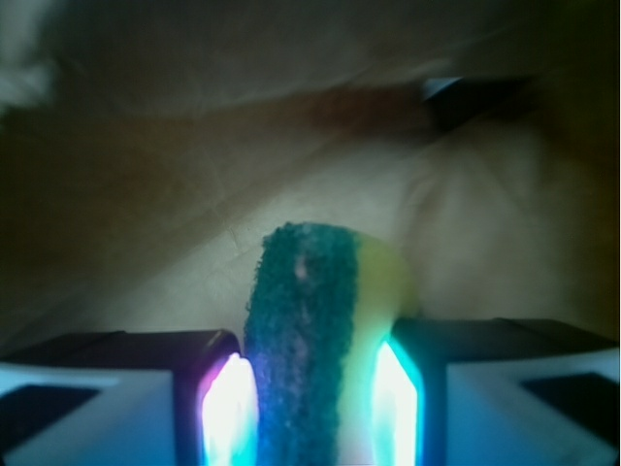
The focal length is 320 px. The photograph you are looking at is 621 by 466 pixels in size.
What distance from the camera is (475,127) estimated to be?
0.126m

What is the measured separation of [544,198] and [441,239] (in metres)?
0.046

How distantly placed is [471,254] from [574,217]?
46 millimetres

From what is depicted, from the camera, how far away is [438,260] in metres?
0.119

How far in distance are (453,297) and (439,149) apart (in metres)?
0.059

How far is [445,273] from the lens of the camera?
11.9cm

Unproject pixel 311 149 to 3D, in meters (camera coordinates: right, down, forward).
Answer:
(0.007, -0.034, 0.124)

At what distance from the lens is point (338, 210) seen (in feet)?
0.405

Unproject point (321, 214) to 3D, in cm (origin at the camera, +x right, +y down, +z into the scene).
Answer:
(1.0, -0.9, 12.3)

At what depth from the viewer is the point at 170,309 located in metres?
0.118

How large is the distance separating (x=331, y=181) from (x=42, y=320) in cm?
12.0

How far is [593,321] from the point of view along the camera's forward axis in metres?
0.113

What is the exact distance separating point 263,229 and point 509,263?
95mm

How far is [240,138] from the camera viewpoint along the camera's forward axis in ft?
0.406

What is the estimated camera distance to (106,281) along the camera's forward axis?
4.56 inches

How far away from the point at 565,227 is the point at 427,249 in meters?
0.057

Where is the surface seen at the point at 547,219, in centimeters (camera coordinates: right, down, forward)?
(9.9, -0.7, 12.0)

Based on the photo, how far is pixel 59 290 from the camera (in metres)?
0.113
